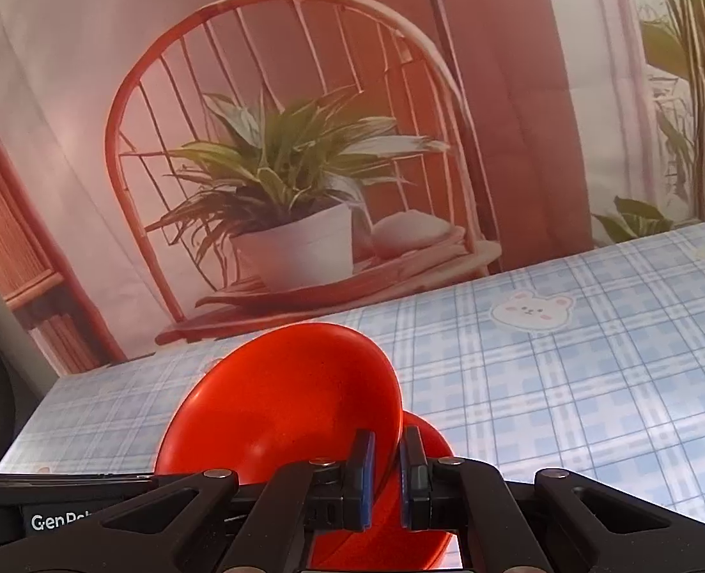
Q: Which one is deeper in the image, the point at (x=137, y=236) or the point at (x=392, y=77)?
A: the point at (x=137, y=236)
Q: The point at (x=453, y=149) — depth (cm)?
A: approximately 48.3 cm
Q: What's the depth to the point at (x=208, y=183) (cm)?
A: approximately 51.9 cm
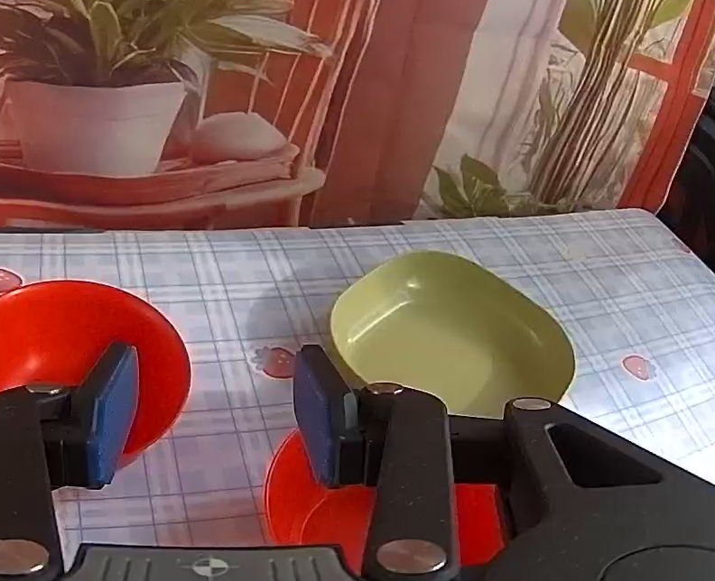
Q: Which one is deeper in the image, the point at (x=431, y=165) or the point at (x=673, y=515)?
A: the point at (x=431, y=165)
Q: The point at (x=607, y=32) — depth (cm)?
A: approximately 58.2 cm
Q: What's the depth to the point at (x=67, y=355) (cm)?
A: approximately 31.7 cm
